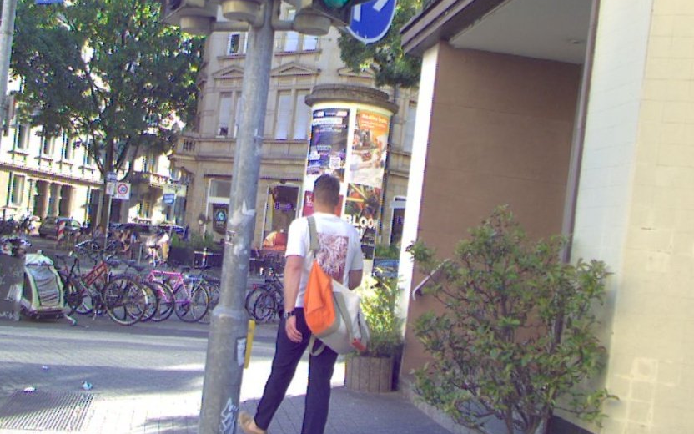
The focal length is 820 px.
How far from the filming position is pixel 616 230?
4.46 metres

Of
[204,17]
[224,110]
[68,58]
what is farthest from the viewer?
[224,110]

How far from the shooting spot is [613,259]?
4.45 m

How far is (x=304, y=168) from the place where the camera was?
113 ft

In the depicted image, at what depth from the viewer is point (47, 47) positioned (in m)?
30.9

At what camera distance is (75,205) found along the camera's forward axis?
5573cm

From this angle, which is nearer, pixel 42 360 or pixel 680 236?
pixel 680 236

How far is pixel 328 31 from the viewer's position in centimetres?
326

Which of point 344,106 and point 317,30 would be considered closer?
point 317,30

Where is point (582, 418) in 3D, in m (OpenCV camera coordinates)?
(1.22, 1.03, 4.51)

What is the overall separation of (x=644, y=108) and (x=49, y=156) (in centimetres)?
5301

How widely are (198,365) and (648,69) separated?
5676 mm

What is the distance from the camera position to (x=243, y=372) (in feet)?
27.3

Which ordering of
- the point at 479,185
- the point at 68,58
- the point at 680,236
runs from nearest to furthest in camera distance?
1. the point at 680,236
2. the point at 479,185
3. the point at 68,58

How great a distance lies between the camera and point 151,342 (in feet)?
33.9

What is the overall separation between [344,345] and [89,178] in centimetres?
5553

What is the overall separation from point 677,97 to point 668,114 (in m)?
0.09

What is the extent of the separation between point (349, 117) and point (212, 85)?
81.2ft

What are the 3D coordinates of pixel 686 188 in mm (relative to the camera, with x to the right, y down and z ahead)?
(1639, -130, 4301)

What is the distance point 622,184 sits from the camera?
4.47 metres

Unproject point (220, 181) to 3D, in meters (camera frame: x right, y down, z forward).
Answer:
(-5.85, -1.55, 37.22)

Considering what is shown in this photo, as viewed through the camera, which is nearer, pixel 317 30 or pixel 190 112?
pixel 317 30

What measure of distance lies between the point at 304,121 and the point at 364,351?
30.4 metres
